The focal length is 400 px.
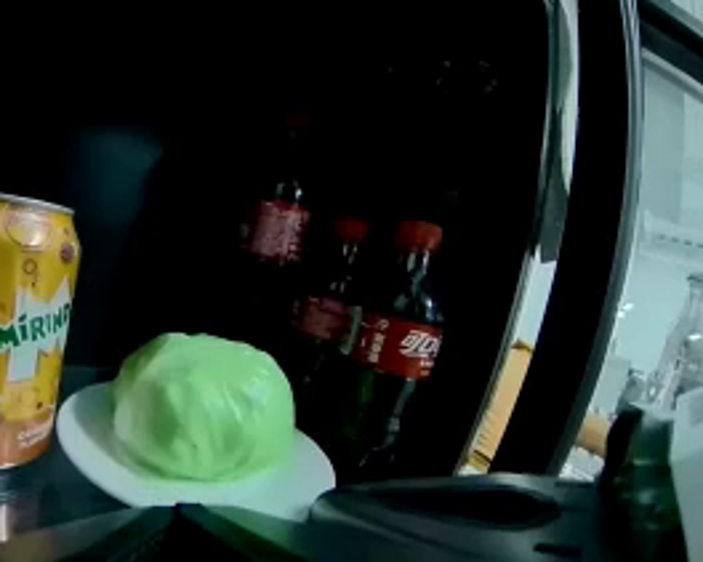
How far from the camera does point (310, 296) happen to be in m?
0.297

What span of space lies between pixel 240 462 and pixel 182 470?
0.026 meters

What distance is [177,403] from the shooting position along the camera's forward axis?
0.154 m

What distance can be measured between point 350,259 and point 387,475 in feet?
0.492

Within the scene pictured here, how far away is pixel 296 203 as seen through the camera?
0.315 meters

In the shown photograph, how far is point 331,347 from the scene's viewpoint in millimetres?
276

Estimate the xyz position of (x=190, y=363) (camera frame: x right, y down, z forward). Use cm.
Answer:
(-7.0, 3.8, 16.9)

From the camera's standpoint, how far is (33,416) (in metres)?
0.115

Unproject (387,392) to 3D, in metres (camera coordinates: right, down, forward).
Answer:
(0.023, 0.066, 0.251)

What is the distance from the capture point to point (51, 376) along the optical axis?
0.123 metres

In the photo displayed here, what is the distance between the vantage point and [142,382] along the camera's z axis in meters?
0.158

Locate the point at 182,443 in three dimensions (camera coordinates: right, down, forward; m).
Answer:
(-0.066, 0.069, 0.151)

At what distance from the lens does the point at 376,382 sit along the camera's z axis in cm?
25.0

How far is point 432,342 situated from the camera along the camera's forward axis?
0.844ft
